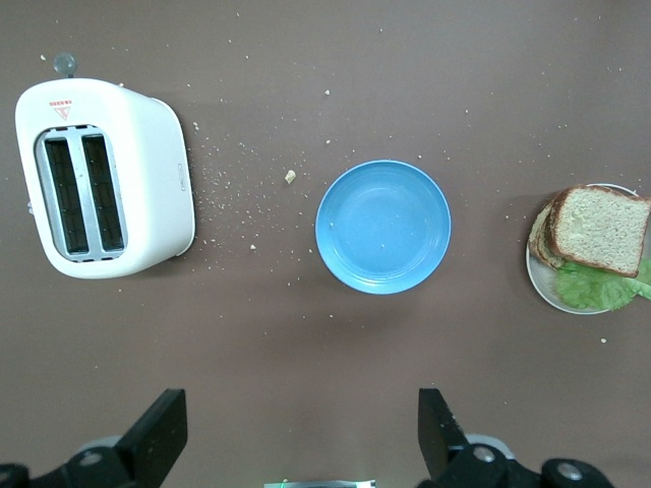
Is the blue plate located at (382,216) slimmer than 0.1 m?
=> No
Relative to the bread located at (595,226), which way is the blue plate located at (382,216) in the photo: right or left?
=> Left
